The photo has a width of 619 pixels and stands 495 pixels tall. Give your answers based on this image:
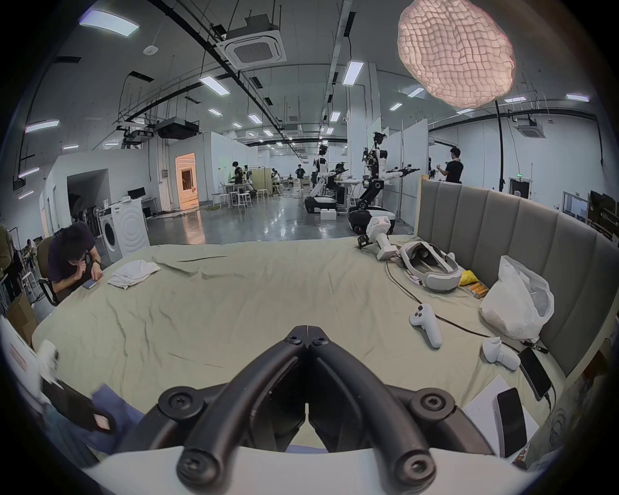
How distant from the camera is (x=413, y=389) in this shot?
0.238 meters

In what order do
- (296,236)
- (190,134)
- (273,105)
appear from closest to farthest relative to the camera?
(296,236), (190,134), (273,105)

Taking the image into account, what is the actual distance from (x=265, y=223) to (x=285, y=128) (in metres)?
5.336

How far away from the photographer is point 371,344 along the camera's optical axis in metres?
0.359

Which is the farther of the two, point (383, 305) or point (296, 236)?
point (296, 236)

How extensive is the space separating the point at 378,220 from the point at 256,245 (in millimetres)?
638

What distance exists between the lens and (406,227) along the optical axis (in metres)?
2.898

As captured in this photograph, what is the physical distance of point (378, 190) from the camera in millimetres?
2492

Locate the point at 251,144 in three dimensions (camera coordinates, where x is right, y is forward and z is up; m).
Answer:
(-2.258, 6.189, 4.044)

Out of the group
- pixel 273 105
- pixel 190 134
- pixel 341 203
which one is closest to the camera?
pixel 341 203

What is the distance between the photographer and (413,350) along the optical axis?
32.5 centimetres

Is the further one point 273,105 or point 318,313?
point 273,105

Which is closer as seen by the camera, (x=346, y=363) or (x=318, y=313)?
(x=346, y=363)

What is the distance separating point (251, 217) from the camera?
3.924 meters

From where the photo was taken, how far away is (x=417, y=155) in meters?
2.283

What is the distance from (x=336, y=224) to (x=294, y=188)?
3.939m

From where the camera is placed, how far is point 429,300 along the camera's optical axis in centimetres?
47.2

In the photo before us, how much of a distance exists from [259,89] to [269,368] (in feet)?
26.817

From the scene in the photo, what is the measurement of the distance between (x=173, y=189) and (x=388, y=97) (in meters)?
8.952

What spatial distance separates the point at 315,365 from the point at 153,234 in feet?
15.774

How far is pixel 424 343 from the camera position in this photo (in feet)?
1.107

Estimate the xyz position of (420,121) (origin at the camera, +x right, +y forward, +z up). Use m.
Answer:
(1.649, 1.974, 1.877)

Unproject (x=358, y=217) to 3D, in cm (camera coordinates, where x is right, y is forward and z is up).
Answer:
(69.5, 253.5, 43.9)
